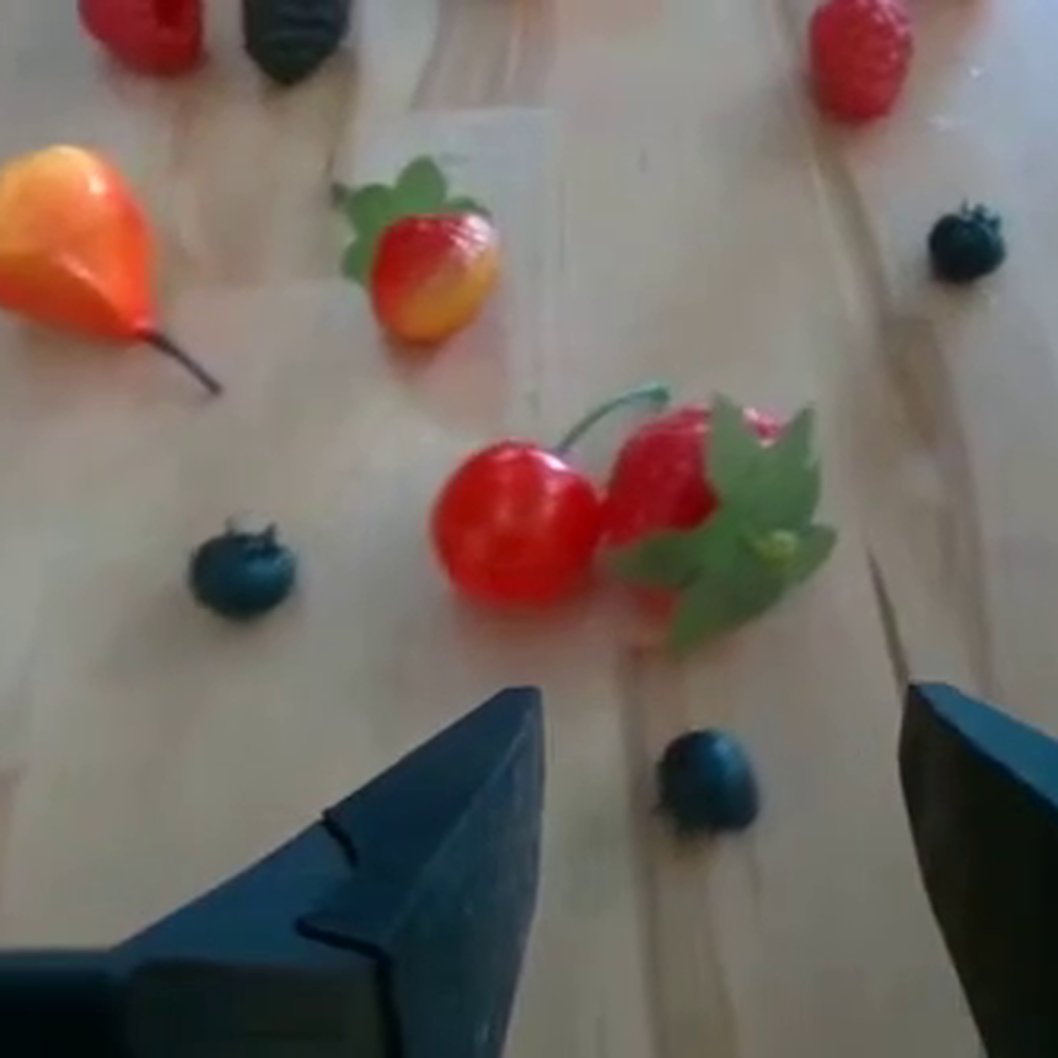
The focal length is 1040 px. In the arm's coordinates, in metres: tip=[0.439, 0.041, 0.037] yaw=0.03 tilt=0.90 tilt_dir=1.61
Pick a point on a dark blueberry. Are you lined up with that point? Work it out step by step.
Dark blueberry: at (705, 779)
Going straight down, the gripper lands at: (718, 860)
Gap right in the picture ≈ -0.002 m
Gap up in the picture ≈ 0.009 m
Picture right, in the arm's axes = (cos(yaw), sin(yaw)) = (cos(0.03), sin(0.03)) = (1.000, 0.030)
Picture up, in the arm's axes = (-sin(yaw), cos(yaw)) = (-0.030, 1.000)
Move = gap right · picture right + gap up · picture up = -0.002 · (1.000, 0.030) + 0.009 · (-0.030, 1.000) = (-0.002, 0.009) m
Goal = tip + move = (0.439, 0.041) + (-0.002, 0.009) = (0.437, 0.050) m
Distance to move = √((-0.002)² + 0.009²) = 0.009 m
Lined up (within 0.02 m)? 0.009 < 0.02, so yes
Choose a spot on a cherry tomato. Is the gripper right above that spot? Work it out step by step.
Cherry tomato: at (511, 521)
Going straight down, the gripper lands at: (718, 860)
Gap right in the picture ≈ -0.030 m
Gap up in the picture ≈ 0.045 m
Picture right, in the arm's axes = (cos(yaw), sin(yaw)) = (cos(0.03), sin(0.03)) = (1.000, 0.030)
Picture up, in the arm's axes = (-sin(yaw), cos(yaw)) = (-0.030, 1.000)
Move = gap right · picture right + gap up · picture up = -0.030 · (1.000, 0.030) + 0.045 · (-0.030, 1.000) = (-0.031, 0.044) m
Goal = tip + move = (0.439, 0.041) + (-0.031, 0.044) = (0.408, 0.085) m
Distance to move = √((-0.031)² + 0.044²) = 0.054 m
Lined up (within 0.02 m)? 0.054 ≥ 0.02, so no
